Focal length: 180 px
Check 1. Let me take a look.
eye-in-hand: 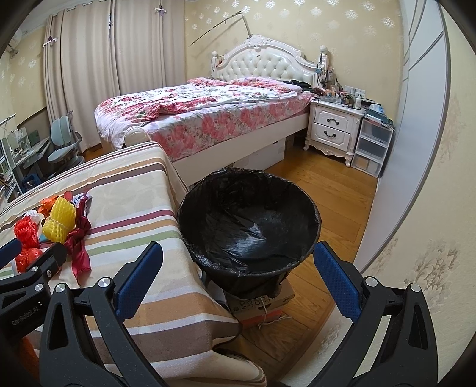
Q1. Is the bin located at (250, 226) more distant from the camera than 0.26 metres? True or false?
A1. true

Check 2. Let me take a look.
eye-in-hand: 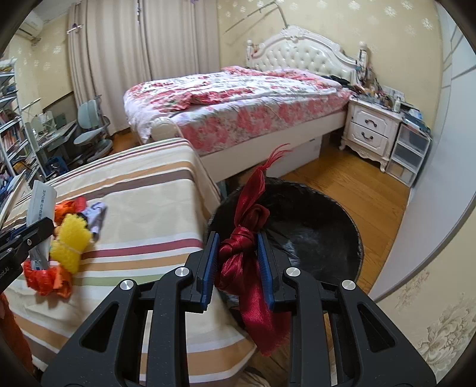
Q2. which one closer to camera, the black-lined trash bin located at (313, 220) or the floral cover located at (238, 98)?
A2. The black-lined trash bin is nearer.

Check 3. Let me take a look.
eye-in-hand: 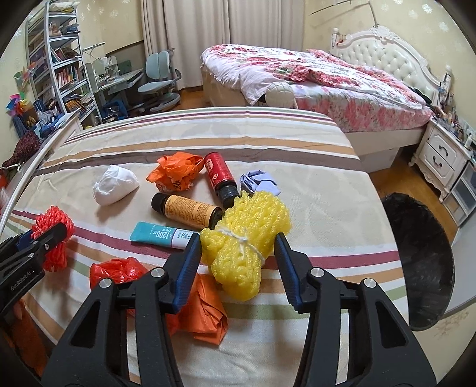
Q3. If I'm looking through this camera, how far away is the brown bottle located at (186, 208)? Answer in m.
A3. It's roughly 0.156 metres from the lens.

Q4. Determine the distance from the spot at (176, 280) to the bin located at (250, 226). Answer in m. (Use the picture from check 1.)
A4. Roughly 0.299 metres in a straight line.

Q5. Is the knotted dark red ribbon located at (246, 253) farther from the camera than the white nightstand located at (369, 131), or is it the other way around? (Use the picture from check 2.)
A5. The white nightstand is the farther one.

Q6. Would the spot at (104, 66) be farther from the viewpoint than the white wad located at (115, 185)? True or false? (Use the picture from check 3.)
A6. true

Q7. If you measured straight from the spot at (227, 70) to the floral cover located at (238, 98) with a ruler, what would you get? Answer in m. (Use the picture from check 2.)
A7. Best guess: 1.831 metres.

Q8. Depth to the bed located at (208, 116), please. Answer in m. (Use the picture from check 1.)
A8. Somewhere near 0.849 metres.

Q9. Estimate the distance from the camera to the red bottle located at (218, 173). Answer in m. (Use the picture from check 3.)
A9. Roughly 0.187 metres.

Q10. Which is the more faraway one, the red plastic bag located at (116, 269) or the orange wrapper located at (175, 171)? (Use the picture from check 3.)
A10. The orange wrapper is the more distant one.

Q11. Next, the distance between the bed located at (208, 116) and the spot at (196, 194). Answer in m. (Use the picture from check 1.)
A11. Around 0.595 metres, point to point.

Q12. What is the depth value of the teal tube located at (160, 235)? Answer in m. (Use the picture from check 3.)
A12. It's 0.152 metres away.

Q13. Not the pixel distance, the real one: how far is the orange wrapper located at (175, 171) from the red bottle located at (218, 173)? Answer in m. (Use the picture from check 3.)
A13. My estimate is 0.044 metres.

